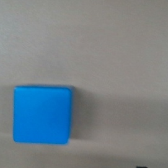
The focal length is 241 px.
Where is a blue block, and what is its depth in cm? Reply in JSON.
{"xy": [42, 115], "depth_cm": 20.5}
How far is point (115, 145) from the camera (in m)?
0.26
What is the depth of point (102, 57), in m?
0.25
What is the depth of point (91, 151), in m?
0.26
